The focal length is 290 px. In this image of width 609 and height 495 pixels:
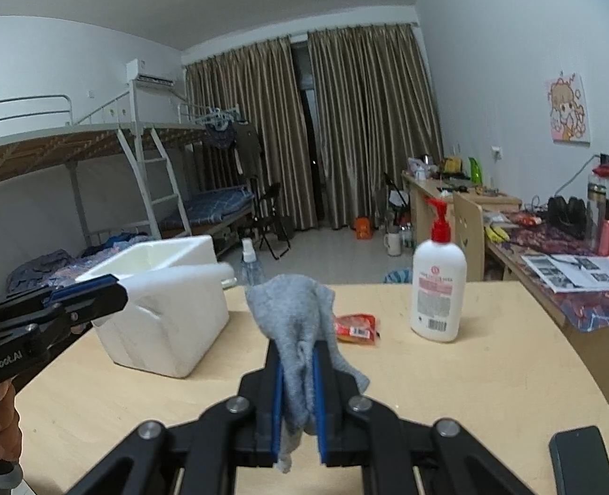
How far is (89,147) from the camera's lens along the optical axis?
1717mm

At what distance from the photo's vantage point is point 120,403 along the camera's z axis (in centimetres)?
29.8

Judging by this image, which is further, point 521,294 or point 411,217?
point 411,217

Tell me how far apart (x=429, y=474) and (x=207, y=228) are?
9.720ft

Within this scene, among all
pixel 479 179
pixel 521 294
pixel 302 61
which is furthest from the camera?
pixel 302 61

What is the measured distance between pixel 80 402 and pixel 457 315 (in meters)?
0.569

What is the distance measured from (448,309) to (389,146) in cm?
336.1

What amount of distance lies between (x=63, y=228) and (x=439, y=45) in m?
4.062

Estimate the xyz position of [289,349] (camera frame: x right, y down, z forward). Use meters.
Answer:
(-0.006, 0.038, 0.104)

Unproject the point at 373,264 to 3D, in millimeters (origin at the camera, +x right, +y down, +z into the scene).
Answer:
(615, 149, 2523)

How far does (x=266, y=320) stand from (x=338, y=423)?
0.059 metres

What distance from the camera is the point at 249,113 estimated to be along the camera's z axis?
3523mm

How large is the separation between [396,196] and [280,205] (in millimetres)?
1584

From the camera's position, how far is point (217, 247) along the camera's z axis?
3164 millimetres

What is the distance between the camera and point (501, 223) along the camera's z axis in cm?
85.4

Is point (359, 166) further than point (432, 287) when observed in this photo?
Yes

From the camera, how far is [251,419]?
2.78 inches

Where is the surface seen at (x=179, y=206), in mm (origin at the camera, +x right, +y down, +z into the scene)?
(-944, -327, 2049)

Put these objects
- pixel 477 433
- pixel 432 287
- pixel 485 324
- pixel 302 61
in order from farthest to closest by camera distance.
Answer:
1. pixel 302 61
2. pixel 485 324
3. pixel 432 287
4. pixel 477 433

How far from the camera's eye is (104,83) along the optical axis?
219.4 centimetres

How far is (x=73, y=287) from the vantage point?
0.148 metres

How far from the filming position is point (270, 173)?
3734 mm
